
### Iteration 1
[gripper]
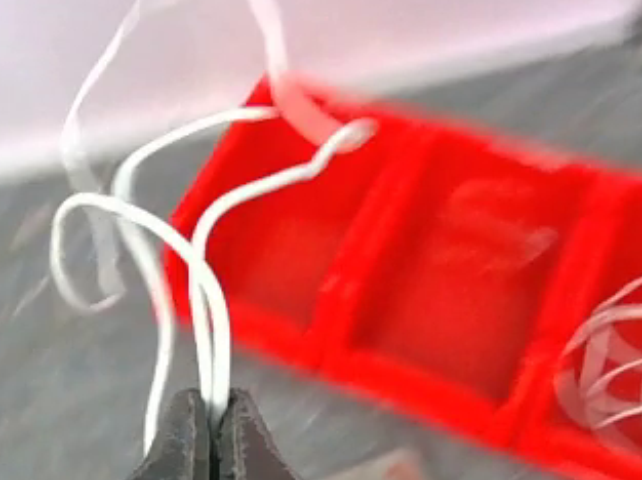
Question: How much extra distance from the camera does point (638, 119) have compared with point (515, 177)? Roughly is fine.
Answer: 103 mm


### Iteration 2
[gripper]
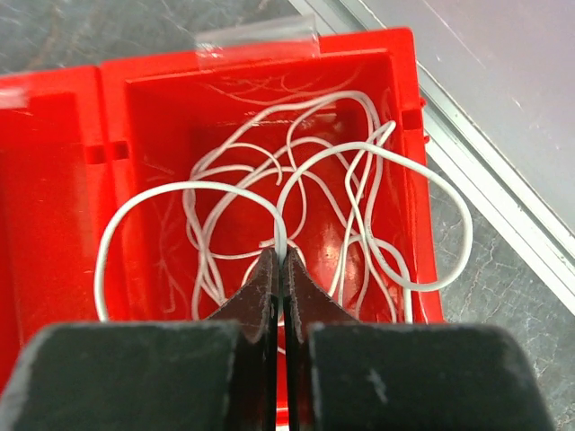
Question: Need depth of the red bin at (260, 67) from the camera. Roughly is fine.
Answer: 133 mm

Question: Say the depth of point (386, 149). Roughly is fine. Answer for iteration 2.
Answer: 136 mm

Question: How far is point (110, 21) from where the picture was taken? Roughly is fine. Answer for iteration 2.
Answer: 210 mm


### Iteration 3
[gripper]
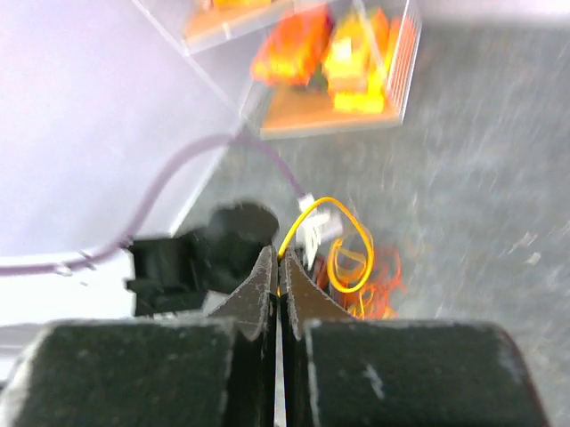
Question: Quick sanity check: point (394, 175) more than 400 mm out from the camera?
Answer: Yes

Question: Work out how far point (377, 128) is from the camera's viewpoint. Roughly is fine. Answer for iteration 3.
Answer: 584 mm

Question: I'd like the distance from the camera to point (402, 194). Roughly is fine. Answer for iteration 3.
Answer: 513 mm

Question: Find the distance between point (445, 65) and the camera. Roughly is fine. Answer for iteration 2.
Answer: 218 mm

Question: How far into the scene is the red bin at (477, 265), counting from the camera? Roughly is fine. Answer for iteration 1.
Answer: 568 mm

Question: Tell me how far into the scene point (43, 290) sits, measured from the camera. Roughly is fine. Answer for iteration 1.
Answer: 582 mm

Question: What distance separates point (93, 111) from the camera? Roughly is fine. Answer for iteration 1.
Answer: 654 mm

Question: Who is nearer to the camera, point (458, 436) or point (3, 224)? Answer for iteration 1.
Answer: Point (458, 436)

